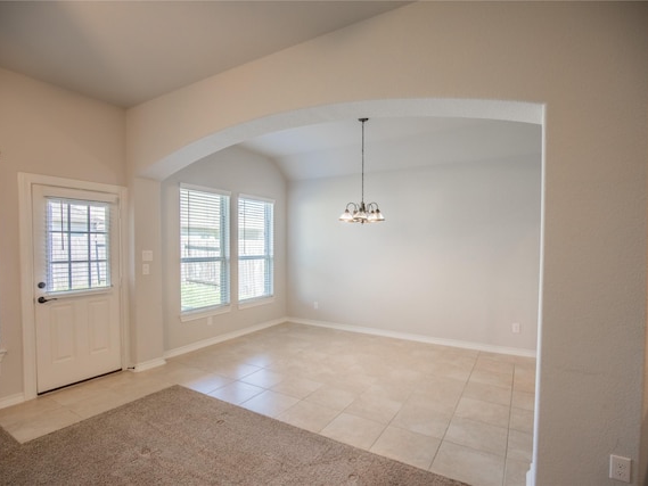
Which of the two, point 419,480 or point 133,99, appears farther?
point 133,99

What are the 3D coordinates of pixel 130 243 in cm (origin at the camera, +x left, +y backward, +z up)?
(227, -375, 0)

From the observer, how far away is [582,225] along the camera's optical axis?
170 cm

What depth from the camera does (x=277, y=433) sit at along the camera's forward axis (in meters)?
2.55

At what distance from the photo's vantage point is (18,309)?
9.63ft

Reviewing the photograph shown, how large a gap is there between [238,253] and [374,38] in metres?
3.87

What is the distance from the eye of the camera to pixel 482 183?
182 inches

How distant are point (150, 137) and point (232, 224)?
191 centimetres

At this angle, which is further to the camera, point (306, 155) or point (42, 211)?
point (306, 155)

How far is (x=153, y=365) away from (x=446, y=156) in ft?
15.7

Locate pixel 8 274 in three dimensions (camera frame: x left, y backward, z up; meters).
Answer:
(2.86, -2.87, -0.29)

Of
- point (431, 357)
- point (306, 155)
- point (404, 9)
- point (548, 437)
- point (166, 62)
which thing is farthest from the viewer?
point (306, 155)

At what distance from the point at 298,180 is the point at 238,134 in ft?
10.4

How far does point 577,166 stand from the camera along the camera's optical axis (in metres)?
1.71

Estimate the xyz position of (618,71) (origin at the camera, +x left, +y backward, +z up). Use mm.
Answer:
(-1447, -1631, 845)

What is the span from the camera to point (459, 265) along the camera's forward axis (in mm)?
4803

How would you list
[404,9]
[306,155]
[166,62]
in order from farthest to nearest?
[306,155] → [166,62] → [404,9]

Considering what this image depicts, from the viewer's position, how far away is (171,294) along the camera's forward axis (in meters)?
4.30

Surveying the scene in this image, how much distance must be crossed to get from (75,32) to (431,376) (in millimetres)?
4526

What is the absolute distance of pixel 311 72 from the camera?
247 centimetres

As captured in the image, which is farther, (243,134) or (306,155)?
(306,155)

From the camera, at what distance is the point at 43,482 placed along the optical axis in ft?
6.48

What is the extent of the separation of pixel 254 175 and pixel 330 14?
11.8 feet
